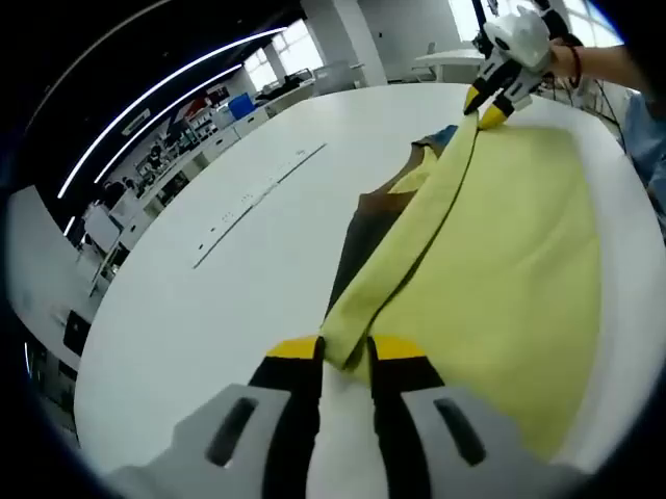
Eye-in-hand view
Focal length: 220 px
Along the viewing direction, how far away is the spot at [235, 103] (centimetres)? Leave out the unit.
181.5
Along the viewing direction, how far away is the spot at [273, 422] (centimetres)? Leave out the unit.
4.6
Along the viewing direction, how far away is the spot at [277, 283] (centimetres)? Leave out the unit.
18.1
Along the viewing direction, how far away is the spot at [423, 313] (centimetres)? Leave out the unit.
12.0
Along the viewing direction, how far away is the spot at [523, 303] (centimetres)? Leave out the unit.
9.6
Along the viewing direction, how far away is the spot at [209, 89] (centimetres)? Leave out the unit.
433.9
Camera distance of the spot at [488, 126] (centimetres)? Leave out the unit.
22.2
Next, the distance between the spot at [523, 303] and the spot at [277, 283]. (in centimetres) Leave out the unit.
18.6
